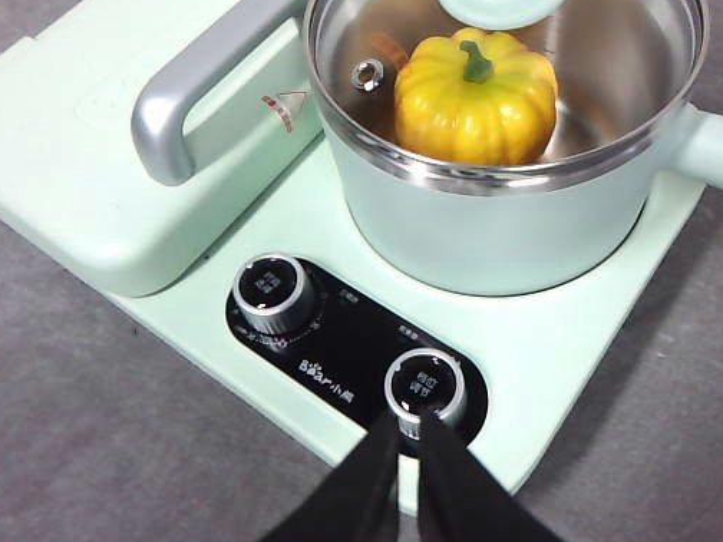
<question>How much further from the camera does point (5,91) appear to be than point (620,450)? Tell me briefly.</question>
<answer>by 55 mm</answer>
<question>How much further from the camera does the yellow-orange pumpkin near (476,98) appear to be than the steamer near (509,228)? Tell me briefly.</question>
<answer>by 43 mm</answer>
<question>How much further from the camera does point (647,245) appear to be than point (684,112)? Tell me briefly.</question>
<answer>by 57 mm</answer>
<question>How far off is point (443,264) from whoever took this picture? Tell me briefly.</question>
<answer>I'd estimate 282 mm.</answer>
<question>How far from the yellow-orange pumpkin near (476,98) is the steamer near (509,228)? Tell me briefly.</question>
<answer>About 75 mm, straight-line.</answer>
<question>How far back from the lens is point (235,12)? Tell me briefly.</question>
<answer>308 mm.</answer>
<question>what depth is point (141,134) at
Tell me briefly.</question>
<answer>292 mm from the camera.</answer>
